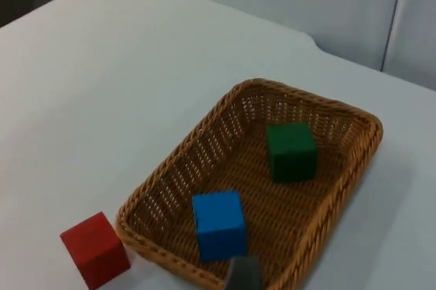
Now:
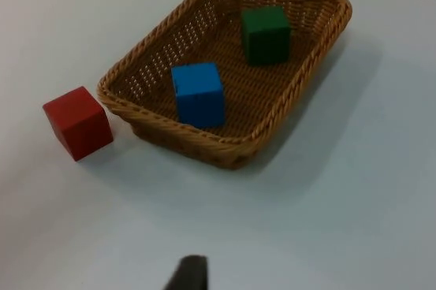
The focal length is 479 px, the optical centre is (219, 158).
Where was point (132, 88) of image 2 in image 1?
[152, 212]
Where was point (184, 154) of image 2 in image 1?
[204, 289]
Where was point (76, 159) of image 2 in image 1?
[91, 289]
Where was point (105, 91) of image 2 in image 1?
[123, 225]
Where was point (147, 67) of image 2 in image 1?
[168, 188]
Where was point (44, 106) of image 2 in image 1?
[62, 236]
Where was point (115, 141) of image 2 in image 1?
[132, 267]
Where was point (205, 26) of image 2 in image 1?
[229, 136]
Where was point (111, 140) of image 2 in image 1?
[128, 267]
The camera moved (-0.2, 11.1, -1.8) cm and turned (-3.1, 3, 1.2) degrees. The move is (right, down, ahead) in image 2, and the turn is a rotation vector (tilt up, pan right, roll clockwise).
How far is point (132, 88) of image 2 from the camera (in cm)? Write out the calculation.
In image 1: (152, 212)
Lens distortion: small
Corrected for the turn = (152, 212) rotated by (3.1, -3, -1.2) degrees = (127, 188)
Parallax in y = 188 - 88 = 100 px
Pixels from centre = 188 - 158 = 30 px
Depth = (focal length × move down - pixels from centre × move ahead) / parallax = (479 × 11.1 - 30 × (-1.8)) / 100 = (5316.9 - (-54)) / 100 = 5370.9 / 100 = 53.7 cm
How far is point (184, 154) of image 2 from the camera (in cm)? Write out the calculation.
In image 1: (204, 289)
Lens distortion: small
Corrected for the turn = (204, 289) rotated by (3.1, -3, -1.2) degrees = (182, 262)
Parallax in y = 262 - 154 = 108 px
Pixels from centre = 262 - 158 = 104 px
Depth = (focal length × move down - pixels from centre × move ahead) / parallax = (479 × 11.1 - 104 × (-1.8)) / 108 = (5316.9 - (-187.2)) / 108 = 5504.1 / 108 = 51.0 cm
